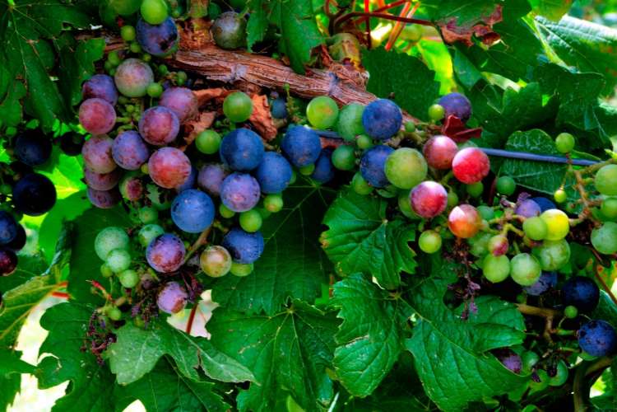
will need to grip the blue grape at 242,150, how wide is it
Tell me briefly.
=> 14 millimeters
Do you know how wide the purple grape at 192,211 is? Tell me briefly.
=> Maybe 14 millimeters.
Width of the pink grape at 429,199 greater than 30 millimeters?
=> no
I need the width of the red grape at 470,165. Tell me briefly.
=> Probably around 13 millimeters.
